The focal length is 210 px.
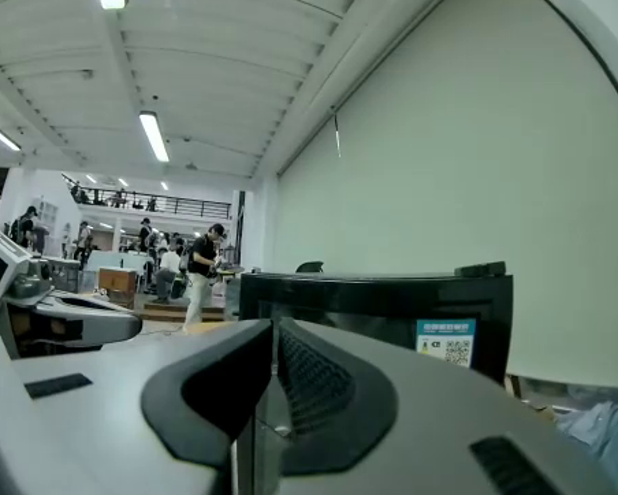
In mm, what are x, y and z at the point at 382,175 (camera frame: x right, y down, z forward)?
(492, -462, 1297)

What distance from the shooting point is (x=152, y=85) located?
1.421 meters

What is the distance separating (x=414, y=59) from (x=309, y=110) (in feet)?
3.679

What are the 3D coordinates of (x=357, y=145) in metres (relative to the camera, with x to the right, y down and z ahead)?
(0.399, -0.790, 1.507)

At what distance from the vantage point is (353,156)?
155.7 centimetres

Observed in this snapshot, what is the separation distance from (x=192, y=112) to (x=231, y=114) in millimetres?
515

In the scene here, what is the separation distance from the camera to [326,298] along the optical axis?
27.7 centimetres

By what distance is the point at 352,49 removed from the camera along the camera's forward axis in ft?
3.748

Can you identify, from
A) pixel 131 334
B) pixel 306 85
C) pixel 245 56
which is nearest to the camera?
pixel 131 334

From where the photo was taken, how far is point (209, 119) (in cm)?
217.2

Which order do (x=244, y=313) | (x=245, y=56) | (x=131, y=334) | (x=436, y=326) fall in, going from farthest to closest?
1. (x=245, y=56)
2. (x=244, y=313)
3. (x=436, y=326)
4. (x=131, y=334)

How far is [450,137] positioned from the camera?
854 millimetres

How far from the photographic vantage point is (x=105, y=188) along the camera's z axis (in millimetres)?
3461

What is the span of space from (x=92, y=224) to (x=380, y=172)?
652.9 centimetres

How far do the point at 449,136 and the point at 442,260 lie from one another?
611mm

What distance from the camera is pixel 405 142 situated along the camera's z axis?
1109mm

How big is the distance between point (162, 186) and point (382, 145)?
14.518 ft

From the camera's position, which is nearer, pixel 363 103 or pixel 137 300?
pixel 363 103

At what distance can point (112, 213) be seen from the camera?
3.573 metres

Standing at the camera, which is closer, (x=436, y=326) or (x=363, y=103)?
(x=436, y=326)

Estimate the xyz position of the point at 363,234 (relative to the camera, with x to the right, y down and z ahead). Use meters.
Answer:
(0.385, -0.088, 1.468)

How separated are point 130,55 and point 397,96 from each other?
2372 mm

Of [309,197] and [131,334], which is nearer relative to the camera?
[131,334]
